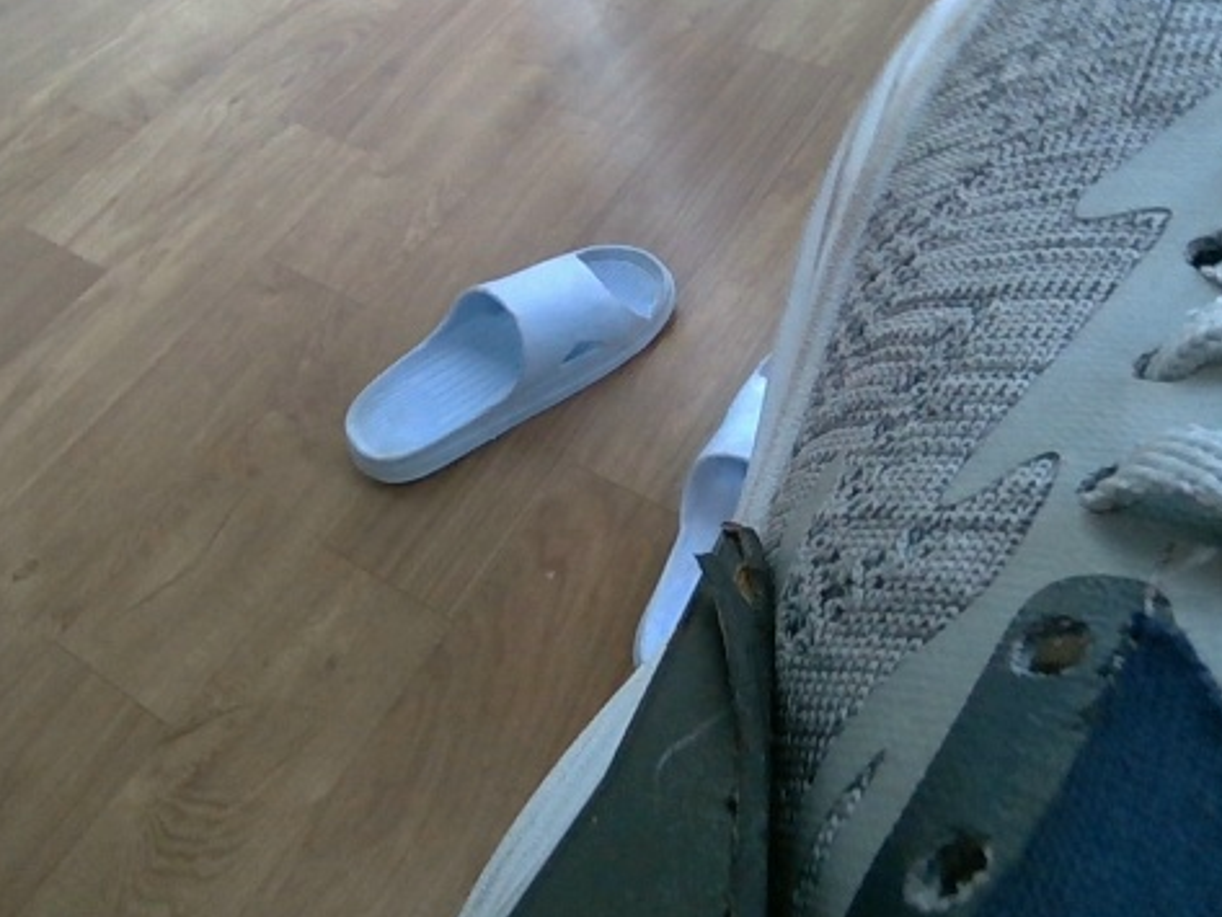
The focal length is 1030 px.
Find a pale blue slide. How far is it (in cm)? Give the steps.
Location: (530, 337)
Edges: (349, 438), (661, 264)
Apparent size = sqrt((661 - 349)^2 + (438 - 264)^2) = 357 px
Actual size ≈ 22.8 cm
Depth = focal length * actual size / apparent size = 1030 * 22.8 / 357 = 65.8 cm
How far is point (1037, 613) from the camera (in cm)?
6.9
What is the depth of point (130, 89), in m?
0.906
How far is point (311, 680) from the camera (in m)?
0.574
